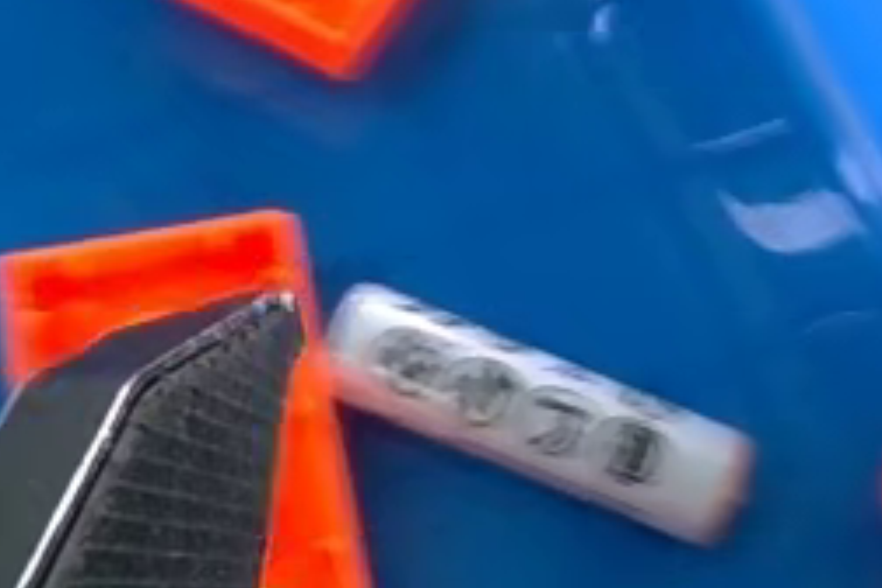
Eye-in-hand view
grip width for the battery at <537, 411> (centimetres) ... 1.3
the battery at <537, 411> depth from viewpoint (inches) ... 5.9
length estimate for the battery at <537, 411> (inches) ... 1.9
